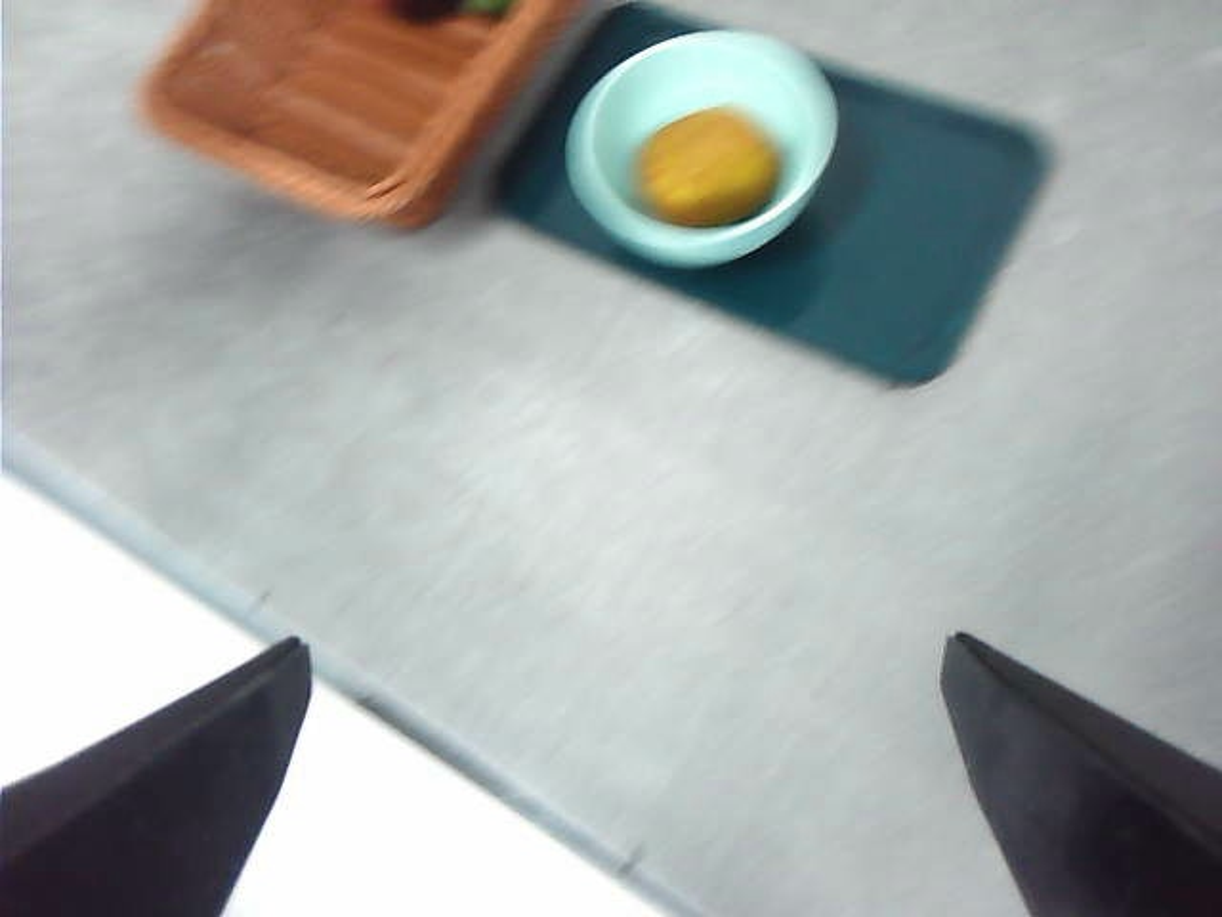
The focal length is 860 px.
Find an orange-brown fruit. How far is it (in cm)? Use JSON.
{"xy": [707, 167], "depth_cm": 41.6}
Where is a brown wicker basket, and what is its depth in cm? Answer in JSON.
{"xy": [344, 98], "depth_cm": 51.7}
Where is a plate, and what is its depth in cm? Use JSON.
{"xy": [915, 230], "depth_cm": 43.7}
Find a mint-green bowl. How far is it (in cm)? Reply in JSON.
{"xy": [611, 132], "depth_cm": 43.4}
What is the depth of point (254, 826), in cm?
10.9
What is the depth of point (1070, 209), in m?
0.431
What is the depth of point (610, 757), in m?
0.376
